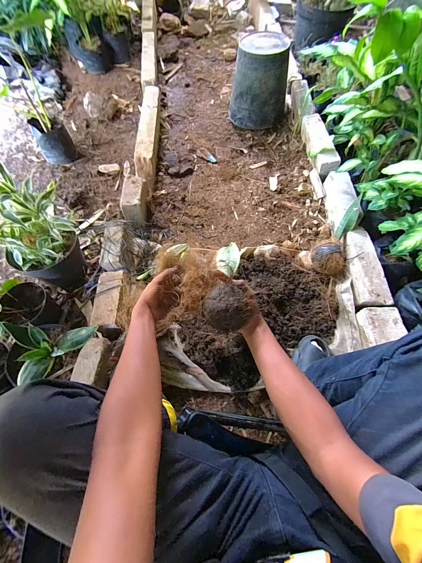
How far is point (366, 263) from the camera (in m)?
0.812
